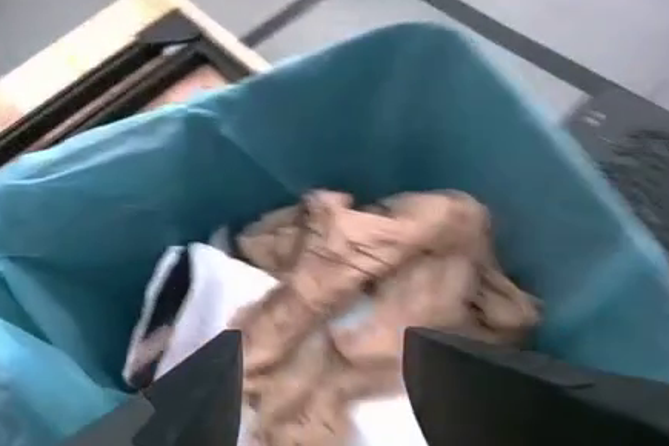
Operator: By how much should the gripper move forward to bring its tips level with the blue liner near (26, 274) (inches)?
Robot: Around 3.0 inches forward.
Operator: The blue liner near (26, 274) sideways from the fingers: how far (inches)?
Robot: Probably 4.1 inches to the left.
